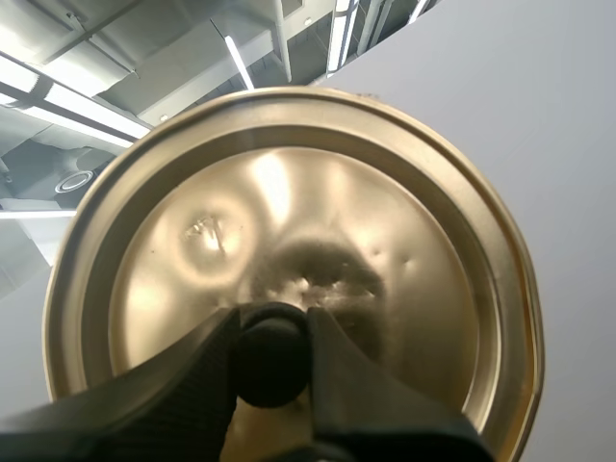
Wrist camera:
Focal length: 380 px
> What distance is the spot at x=82, y=121 from the camera at?
Maybe 7 feet.
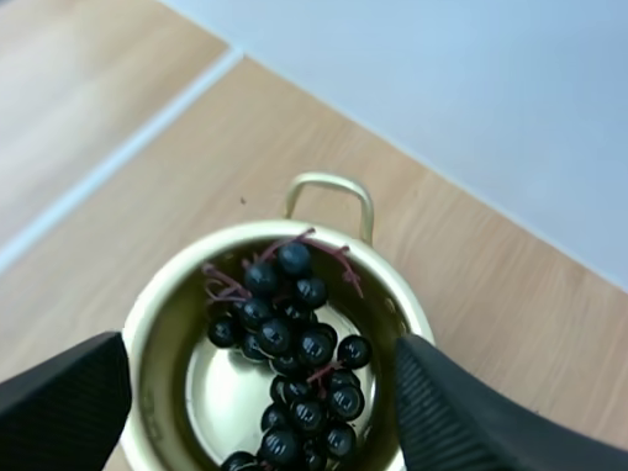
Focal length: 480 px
> What distance is the grapes at pixel x=289, y=381 from the camera at?
Maybe 1 foot.
